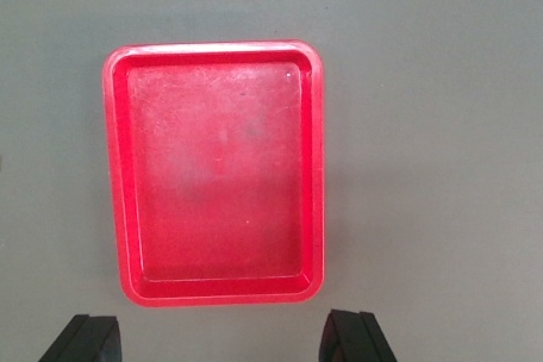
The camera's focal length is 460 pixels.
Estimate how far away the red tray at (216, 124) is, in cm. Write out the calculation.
Real size ≈ 32.9 cm
Edge pixels: (211, 43), (220, 302)
Size in the image = √((220 − 211)² + (302 − 43)²) = 259 px
Distance from the camera = focal length × real size / size in the image = 460 × 32.9 / 259 = 58.4 cm
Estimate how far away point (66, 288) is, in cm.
62.9
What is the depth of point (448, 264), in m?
0.628
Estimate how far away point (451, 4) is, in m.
0.565
